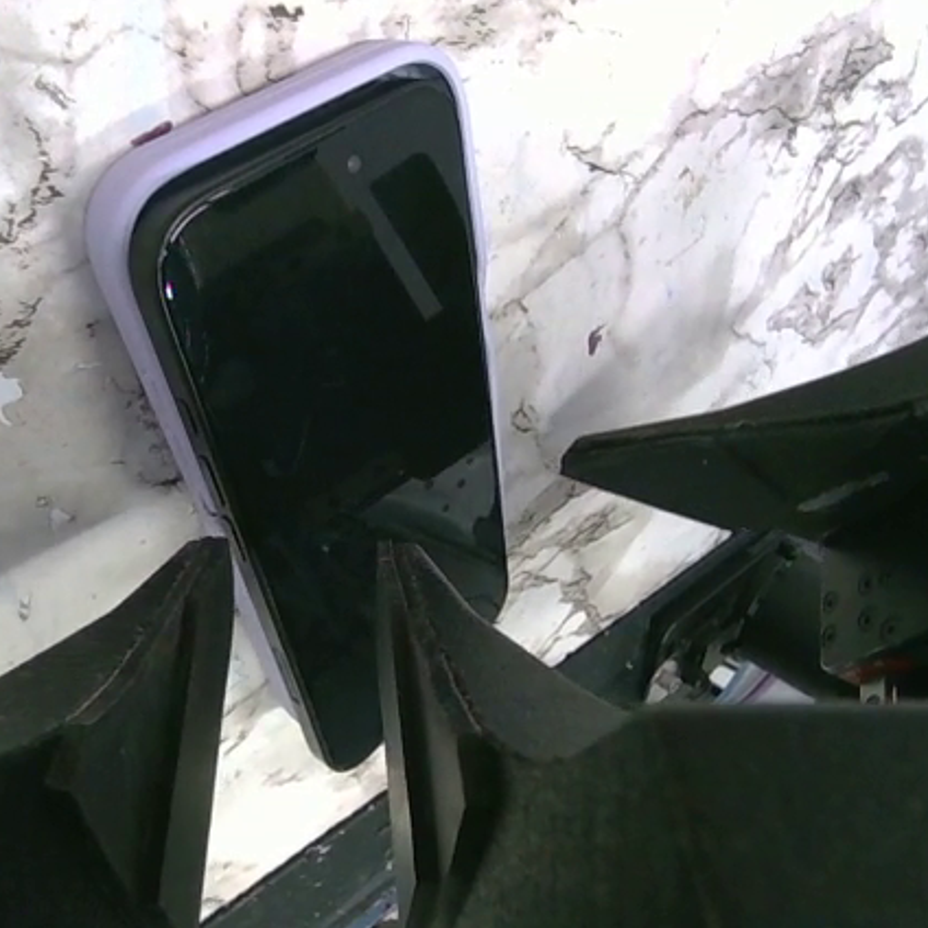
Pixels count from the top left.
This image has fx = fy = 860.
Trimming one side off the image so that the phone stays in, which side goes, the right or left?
Right
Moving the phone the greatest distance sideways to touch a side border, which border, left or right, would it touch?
Right
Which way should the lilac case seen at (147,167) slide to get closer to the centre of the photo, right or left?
Right
